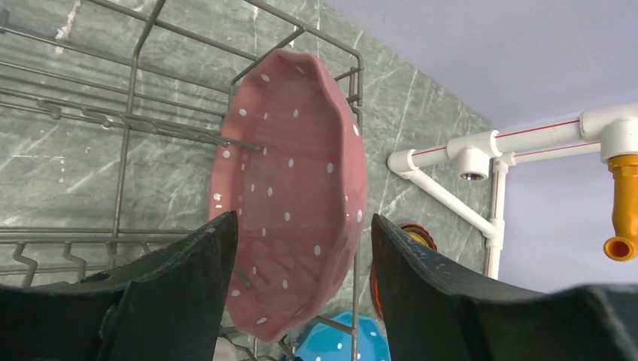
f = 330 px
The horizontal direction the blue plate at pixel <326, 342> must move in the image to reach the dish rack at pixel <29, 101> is left.
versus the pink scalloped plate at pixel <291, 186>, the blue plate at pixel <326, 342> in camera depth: farther
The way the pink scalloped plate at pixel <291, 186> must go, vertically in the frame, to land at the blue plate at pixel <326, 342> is down.
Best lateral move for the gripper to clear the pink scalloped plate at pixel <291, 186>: right.
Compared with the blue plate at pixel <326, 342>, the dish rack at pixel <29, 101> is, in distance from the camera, closer.
